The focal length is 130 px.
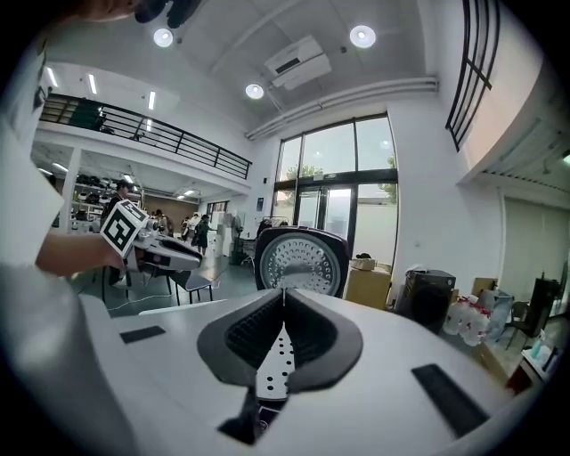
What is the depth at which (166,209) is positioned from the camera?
5.313 m

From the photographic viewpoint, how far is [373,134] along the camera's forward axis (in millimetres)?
2707

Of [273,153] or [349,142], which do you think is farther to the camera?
[273,153]

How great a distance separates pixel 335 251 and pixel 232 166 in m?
5.106

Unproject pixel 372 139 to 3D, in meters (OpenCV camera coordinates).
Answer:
(2.167, -2.098, 2.721)

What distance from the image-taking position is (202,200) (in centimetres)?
601.8

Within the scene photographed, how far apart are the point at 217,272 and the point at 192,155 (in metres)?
3.559

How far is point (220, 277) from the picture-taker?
2.789 metres

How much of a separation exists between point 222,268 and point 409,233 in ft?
14.533

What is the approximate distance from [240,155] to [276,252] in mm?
5309

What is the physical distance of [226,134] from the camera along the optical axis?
161.63 inches

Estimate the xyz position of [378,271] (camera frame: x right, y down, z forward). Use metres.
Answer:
(1.213, 0.633, 1.508)

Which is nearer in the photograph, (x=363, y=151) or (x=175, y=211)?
(x=363, y=151)

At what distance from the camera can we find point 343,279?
309mm

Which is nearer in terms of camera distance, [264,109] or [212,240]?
[264,109]

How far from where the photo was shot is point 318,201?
11.510 ft

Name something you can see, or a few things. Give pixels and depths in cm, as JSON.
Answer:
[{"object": "lid", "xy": [303, 259], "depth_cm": 35.9}]

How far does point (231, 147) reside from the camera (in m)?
4.321
